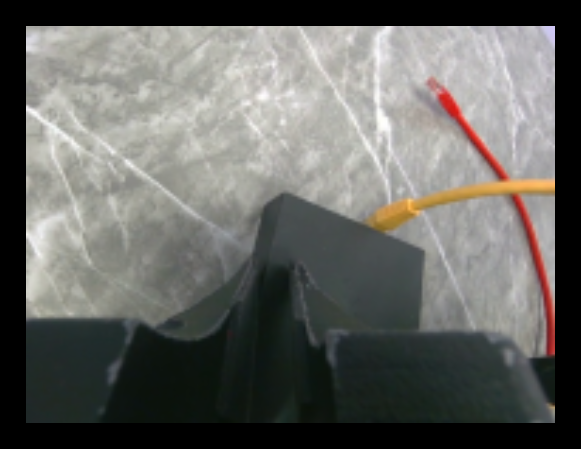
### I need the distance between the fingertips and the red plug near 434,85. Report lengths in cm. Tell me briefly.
The fingertips are 21.2 cm from the red plug near 434,85.

